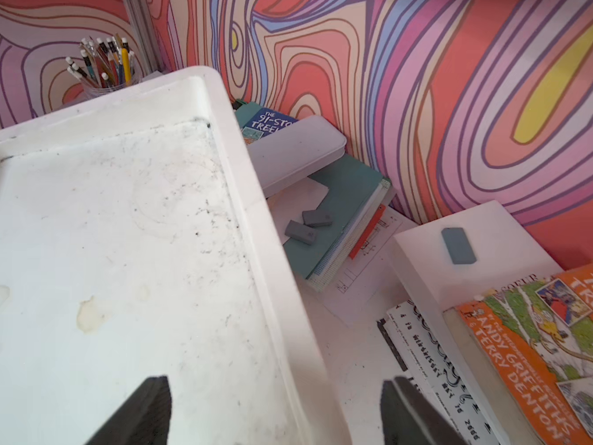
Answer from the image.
the surface at (243, 167) depth from viewpoint: 18.0 cm
the surface at (277, 98) depth from viewpoint: 58.9 cm
the surface at (61, 162) depth from viewpoint: 21.5 cm
the surface at (36, 16) depth from viewpoint: 52.3 cm
the surface at (312, 142) depth from viewpoint: 48.1 cm
the surface at (394, 224) depth from viewpoint: 51.0 cm
